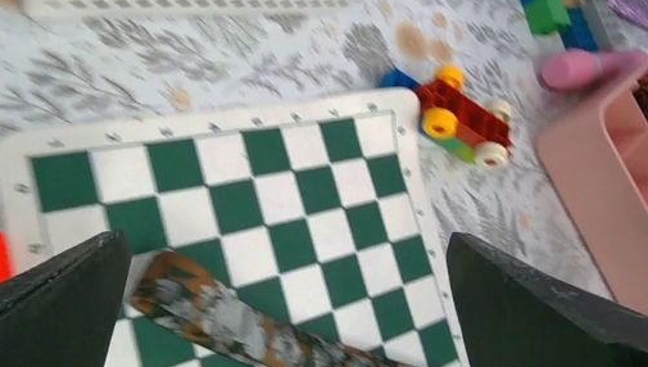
**Question:** Which object, pixel [474, 366] or pixel [82, 25], has more distance to the camera?
**Answer:** Pixel [82, 25]

**Question:** how far away is pixel [407, 4] from the camera in this shot
Round it.
**Answer:** 22 inches

**Question:** Not the pixel distance, the real one: how far is pixel [474, 366] from pixel [628, 272]? Round it.
**Answer:** 21 inches

**Question:** is pixel [628, 272] nearer to camera compared to pixel [143, 211]
Write 1 for yes and 0 for no.
**Answer:** 0

**Question:** Kindly provide the distance between pixel [143, 211] and pixel [407, 4]. Round it.
**Answer:** 14 inches

**Question:** From the camera's point of view, is pixel [189, 211] or pixel [353, 80] farther away?
**Answer:** Pixel [353, 80]

